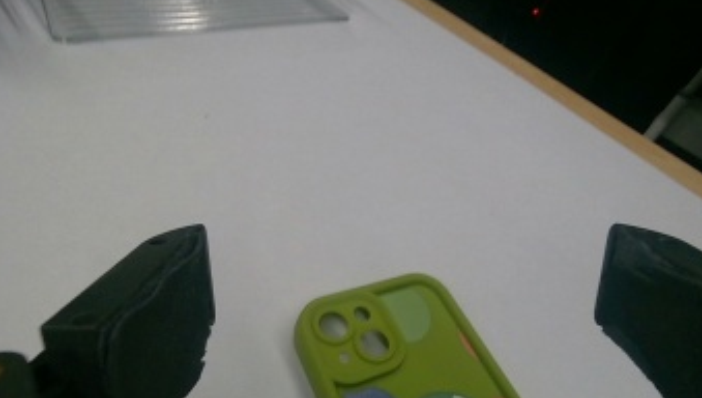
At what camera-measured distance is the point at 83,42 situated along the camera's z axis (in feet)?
1.015

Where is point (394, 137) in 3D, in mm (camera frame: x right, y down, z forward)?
(30, -42, 313)

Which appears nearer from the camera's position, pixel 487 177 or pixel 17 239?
pixel 17 239

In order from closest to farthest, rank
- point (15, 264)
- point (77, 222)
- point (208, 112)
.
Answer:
point (15, 264), point (77, 222), point (208, 112)

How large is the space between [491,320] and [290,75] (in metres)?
0.226

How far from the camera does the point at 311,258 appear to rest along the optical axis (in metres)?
0.222

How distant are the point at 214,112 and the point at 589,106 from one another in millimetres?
398

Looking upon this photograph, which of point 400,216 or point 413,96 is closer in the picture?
point 400,216

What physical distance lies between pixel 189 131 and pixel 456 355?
0.194 meters

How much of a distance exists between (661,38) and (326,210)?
1622 mm

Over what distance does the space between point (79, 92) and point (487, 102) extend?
11.84 inches

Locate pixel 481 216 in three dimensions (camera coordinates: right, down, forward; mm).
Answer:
(80, 11, 275)

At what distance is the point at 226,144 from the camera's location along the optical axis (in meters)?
0.269

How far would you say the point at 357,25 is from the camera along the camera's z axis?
1.431 ft

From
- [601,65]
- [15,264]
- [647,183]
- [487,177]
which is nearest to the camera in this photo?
[15,264]

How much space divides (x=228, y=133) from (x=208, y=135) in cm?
1.2

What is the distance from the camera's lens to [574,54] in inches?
64.90

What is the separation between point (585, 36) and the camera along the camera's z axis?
1.606 m

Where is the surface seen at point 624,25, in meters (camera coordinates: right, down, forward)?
(0.910, -0.576, 1.484)

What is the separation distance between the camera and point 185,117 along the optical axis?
278 millimetres

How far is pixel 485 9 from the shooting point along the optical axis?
1.572 metres

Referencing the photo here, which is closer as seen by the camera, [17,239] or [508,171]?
[17,239]

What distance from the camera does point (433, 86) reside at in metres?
0.383
